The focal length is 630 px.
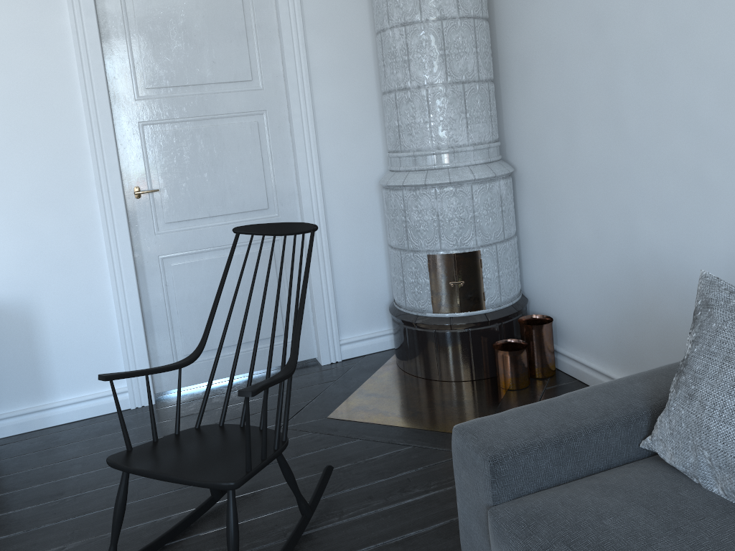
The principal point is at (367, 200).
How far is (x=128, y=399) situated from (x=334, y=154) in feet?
5.63

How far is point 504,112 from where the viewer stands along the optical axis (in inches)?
135

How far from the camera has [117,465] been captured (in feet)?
6.36

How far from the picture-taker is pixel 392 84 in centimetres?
326

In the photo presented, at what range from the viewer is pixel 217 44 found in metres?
3.41

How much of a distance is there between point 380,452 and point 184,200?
1.68 m

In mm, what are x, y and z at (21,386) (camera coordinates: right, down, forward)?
(-1738, 935, 3172)

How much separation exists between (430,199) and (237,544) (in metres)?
1.82

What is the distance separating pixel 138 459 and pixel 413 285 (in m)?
1.67

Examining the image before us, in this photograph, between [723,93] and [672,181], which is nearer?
[723,93]

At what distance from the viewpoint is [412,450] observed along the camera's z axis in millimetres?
2602

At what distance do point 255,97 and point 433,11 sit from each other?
1.09 metres

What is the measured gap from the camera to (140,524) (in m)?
2.29

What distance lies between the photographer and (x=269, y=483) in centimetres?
248

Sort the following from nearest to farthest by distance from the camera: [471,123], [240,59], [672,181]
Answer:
1. [672,181]
2. [471,123]
3. [240,59]

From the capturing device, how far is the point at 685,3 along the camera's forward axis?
7.31 ft

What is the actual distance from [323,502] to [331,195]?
5.72 feet

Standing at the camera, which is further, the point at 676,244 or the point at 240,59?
the point at 240,59

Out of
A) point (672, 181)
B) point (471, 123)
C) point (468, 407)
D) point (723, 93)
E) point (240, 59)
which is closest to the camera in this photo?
point (723, 93)

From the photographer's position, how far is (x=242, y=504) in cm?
235

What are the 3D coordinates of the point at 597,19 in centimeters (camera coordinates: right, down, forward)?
(97, -76, 265)

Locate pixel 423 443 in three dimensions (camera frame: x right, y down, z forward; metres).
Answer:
(0.24, 1.02, 2.65)

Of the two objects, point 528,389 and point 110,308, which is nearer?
point 528,389
